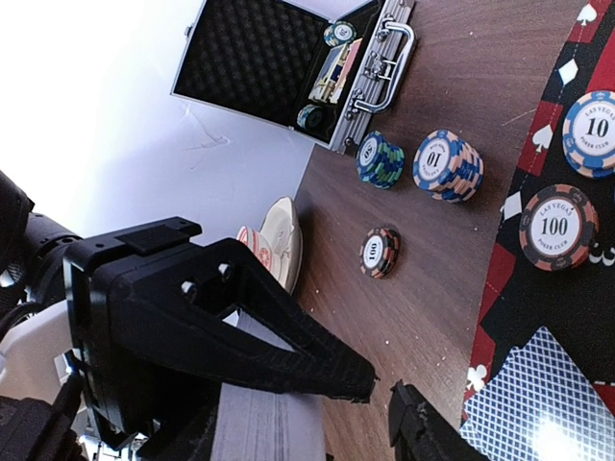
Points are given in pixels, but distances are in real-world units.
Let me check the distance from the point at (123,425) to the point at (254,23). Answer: Around 0.524 metres.
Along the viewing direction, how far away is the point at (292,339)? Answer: Close to 0.110 metres.
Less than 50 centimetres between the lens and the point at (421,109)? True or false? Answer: true
